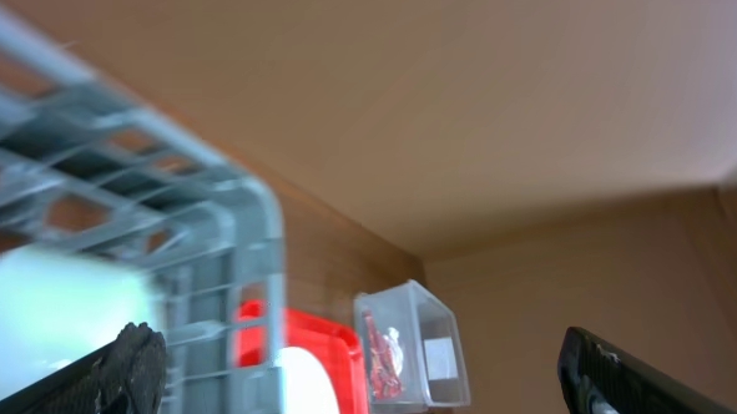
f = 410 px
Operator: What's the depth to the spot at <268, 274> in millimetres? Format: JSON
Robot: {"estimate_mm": 299}
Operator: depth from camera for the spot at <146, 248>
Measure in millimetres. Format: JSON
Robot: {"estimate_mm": 296}
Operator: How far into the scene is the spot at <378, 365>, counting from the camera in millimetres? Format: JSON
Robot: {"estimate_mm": 621}
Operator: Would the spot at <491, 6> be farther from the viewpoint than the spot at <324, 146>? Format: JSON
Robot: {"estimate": false}
